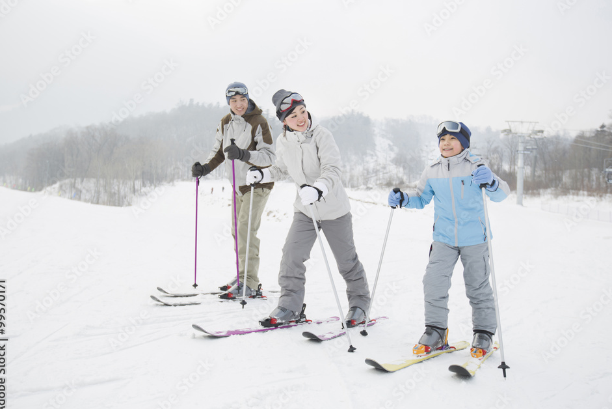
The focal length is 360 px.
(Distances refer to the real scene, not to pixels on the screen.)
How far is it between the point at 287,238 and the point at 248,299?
44.4 inches

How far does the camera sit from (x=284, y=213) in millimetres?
19143

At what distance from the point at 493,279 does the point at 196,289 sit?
3.36m

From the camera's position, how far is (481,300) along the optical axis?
263 cm

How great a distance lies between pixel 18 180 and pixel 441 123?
212 feet

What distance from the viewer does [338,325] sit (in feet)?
10.3

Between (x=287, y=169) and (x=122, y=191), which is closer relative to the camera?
(x=287, y=169)

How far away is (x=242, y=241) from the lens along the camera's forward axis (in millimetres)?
4068

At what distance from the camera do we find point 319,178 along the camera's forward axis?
114 inches

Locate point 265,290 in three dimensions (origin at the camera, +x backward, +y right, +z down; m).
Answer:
(-4.56, -0.51, 1.09)

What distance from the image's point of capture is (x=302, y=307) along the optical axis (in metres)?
3.20

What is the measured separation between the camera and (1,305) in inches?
129

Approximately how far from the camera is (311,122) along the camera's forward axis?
313cm

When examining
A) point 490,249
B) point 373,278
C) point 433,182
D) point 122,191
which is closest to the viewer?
point 490,249

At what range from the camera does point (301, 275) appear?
10.2 ft

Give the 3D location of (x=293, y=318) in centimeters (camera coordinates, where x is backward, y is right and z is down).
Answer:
(-308, -11, 98)

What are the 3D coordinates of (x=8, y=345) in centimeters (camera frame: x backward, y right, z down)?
(-249, -205, 97)

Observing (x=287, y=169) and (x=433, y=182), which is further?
(x=287, y=169)

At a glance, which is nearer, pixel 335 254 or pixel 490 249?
pixel 490 249

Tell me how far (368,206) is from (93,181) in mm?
39843

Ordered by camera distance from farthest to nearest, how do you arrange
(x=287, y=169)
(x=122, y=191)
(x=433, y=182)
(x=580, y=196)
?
(x=122, y=191) > (x=580, y=196) > (x=287, y=169) > (x=433, y=182)

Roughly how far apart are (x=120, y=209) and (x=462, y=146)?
1086 centimetres

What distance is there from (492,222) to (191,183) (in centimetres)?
3813
